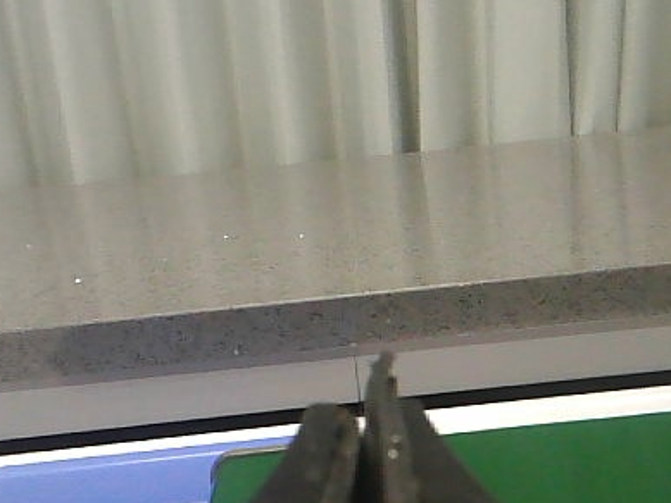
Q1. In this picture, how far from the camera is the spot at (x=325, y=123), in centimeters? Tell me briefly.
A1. In this image, the depth of the spot at (x=325, y=123) is roughly 126.5 cm.

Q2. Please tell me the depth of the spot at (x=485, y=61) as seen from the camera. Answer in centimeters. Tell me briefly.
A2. The camera sees the spot at (x=485, y=61) at a depth of 123.6 cm.

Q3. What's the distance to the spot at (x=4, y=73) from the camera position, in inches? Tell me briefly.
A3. The z-distance from the camera to the spot at (x=4, y=73) is 47.9 in.

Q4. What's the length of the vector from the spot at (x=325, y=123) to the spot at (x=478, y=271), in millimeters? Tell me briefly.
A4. The distance separating the spot at (x=325, y=123) and the spot at (x=478, y=271) is roughly 681 mm.

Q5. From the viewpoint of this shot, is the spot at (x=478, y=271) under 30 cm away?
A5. No.

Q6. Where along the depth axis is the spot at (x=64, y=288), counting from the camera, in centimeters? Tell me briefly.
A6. The distance from the camera to the spot at (x=64, y=288) is 70.9 cm.

